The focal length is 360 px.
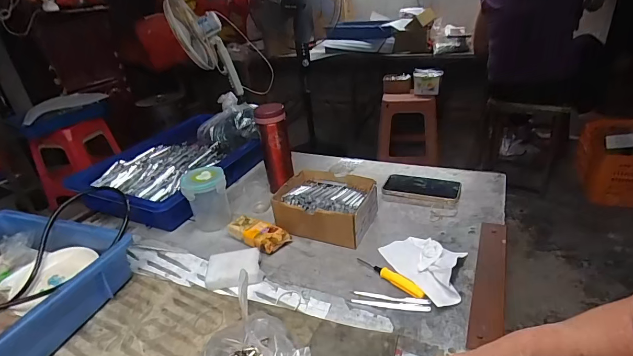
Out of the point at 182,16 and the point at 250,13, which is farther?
the point at 250,13

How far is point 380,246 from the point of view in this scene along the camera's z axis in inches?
22.68

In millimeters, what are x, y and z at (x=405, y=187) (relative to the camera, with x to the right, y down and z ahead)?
(175, 20, 699)

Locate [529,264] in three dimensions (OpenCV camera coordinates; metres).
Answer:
(0.770, 0.315, 1.273)

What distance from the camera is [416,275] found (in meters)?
0.502

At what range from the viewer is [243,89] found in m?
2.069

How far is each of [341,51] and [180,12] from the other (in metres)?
0.809

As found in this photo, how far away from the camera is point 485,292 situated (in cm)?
46.5

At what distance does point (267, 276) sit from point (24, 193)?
192.4cm

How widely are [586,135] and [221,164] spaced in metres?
1.513

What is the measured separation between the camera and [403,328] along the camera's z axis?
17.23 inches

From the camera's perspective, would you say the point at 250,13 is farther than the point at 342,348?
Yes

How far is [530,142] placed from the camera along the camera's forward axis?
1813 millimetres

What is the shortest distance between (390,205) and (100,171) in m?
0.620

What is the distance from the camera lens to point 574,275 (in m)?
1.195

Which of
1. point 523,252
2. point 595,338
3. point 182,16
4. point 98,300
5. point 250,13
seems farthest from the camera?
point 250,13

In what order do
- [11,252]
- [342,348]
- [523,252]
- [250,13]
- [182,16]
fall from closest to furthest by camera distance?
[342,348] < [11,252] < [523,252] < [182,16] < [250,13]

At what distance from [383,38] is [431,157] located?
647 millimetres

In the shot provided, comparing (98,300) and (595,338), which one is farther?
(98,300)

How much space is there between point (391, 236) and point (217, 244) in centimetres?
30.5

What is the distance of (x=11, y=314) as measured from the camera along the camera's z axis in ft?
1.566

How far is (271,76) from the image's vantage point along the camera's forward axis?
2.083m

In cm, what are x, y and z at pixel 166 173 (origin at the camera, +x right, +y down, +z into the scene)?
(-29.1, -0.9, 69.2)
